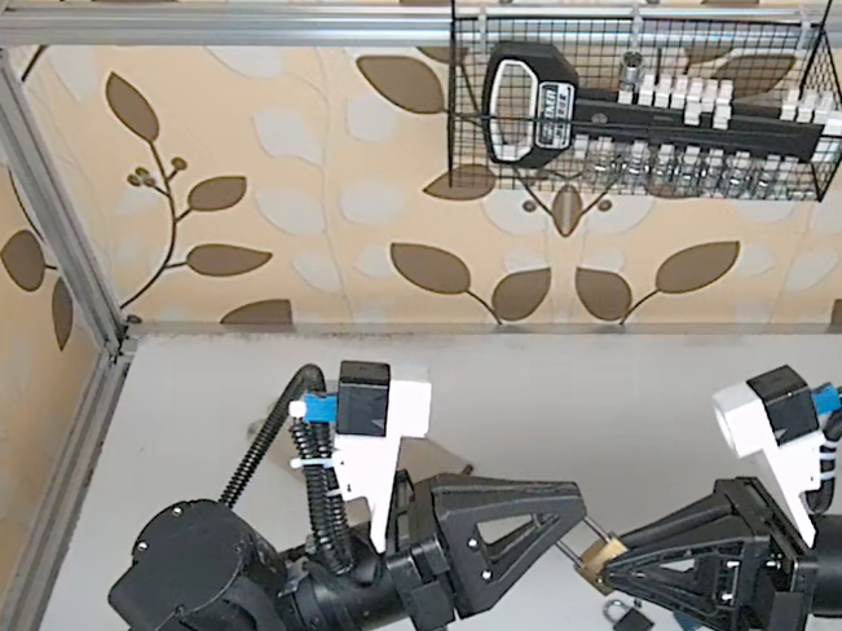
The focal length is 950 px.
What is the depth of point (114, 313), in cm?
125.1
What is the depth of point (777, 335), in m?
1.233
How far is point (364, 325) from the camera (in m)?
1.258
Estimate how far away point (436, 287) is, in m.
1.229
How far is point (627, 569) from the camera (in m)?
0.526
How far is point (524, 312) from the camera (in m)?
1.249
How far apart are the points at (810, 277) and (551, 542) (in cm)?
82.3
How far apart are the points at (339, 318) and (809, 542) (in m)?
0.863
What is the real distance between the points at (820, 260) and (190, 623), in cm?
97.8
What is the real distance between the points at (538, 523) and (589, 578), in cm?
4.5
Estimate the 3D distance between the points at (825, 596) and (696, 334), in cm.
74.3
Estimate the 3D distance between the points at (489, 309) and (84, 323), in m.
0.524
